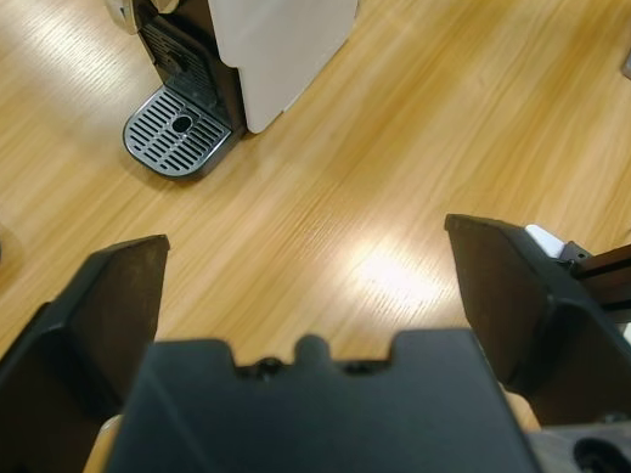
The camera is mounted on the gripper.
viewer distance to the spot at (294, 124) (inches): 15.2
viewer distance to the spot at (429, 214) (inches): 14.5
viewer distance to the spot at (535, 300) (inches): 3.1
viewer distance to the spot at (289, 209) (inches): 14.0
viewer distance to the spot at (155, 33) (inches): 10.9
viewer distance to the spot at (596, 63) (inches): 18.0
